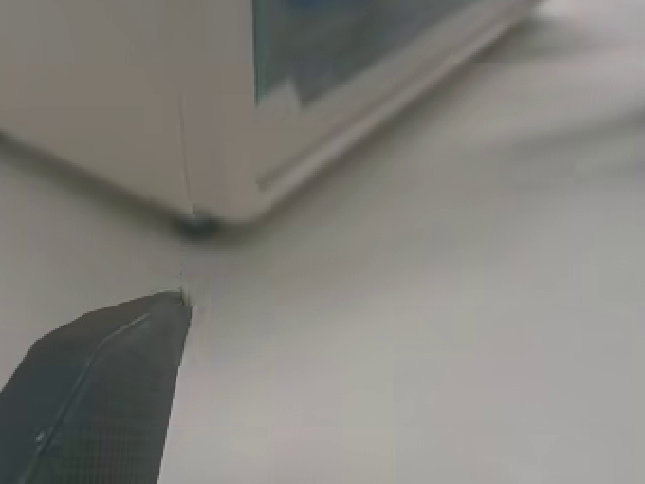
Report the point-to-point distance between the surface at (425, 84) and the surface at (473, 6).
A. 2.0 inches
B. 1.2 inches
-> A. 2.0 inches
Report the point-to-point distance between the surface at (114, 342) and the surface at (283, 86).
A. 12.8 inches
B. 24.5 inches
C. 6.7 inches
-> C. 6.7 inches
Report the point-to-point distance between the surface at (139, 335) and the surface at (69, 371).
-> 0.5 inches
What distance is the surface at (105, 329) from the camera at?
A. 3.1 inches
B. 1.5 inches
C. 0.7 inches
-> A. 3.1 inches
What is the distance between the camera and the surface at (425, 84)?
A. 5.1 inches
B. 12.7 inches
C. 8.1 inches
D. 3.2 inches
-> B. 12.7 inches
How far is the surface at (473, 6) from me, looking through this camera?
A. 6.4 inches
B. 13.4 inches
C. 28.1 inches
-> B. 13.4 inches
